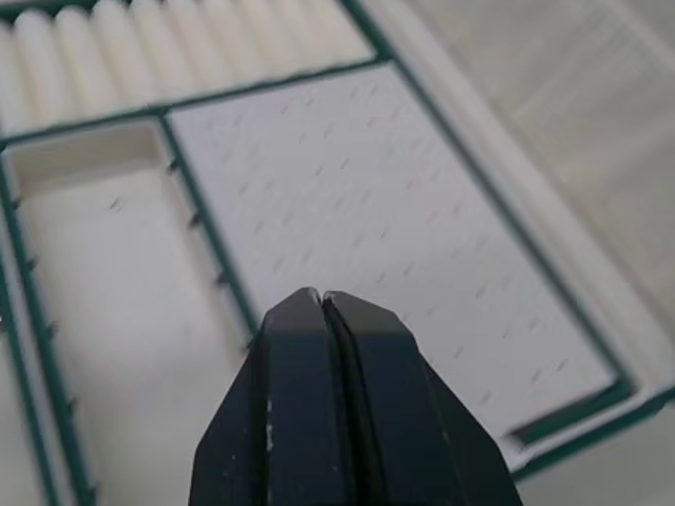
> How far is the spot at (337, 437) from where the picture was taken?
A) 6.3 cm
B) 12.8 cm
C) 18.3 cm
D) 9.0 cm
A
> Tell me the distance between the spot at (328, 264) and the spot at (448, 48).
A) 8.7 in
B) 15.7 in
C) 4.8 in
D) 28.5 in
C
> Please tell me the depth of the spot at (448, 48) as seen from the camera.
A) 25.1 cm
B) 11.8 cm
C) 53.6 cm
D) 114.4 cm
A
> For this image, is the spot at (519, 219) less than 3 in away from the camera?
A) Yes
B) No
B
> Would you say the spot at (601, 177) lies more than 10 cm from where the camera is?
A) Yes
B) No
A
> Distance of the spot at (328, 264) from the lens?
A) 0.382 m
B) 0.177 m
B
